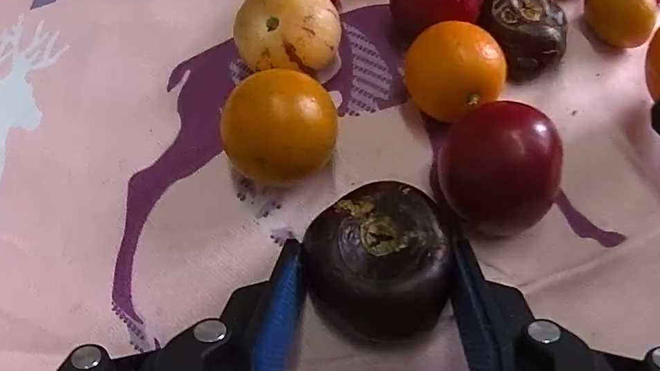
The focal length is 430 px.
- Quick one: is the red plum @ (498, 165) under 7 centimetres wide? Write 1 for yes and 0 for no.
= 1
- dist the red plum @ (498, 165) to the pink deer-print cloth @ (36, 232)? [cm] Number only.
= 17.0
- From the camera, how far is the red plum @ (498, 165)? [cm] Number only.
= 11.1
